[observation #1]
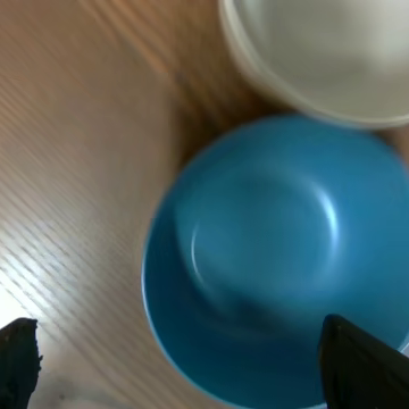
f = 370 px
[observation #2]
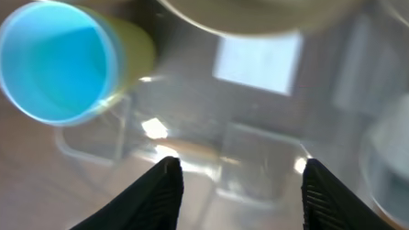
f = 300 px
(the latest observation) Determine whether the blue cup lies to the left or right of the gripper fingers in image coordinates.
left
